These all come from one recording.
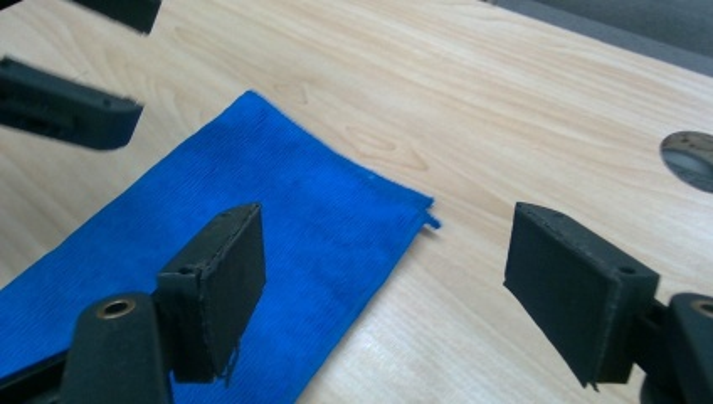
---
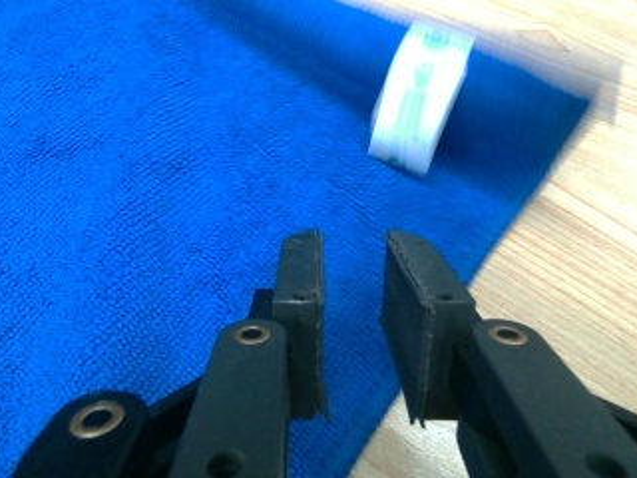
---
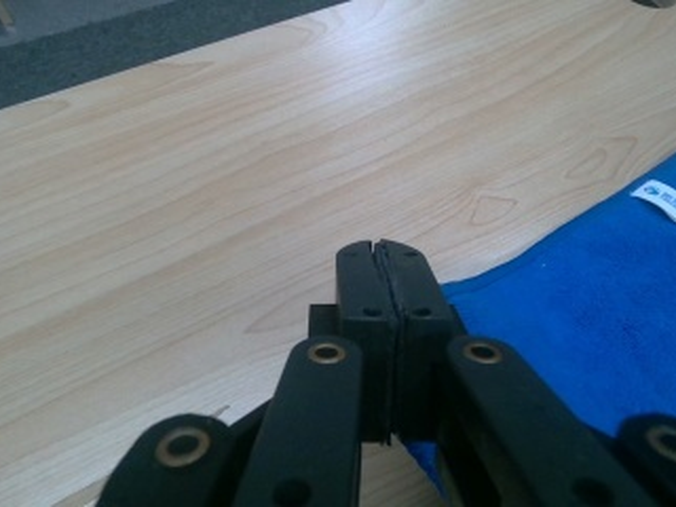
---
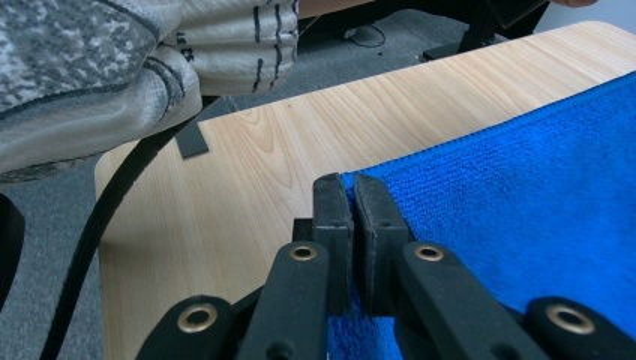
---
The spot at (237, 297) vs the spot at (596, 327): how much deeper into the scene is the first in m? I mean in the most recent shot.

0.133 m

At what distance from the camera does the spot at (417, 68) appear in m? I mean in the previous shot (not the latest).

0.294 m

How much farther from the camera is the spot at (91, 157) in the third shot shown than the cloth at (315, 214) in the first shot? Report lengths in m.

0.034 m

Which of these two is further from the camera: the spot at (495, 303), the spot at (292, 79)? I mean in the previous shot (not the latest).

The spot at (292, 79)

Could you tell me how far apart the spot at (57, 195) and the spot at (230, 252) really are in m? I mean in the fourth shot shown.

1.132 m

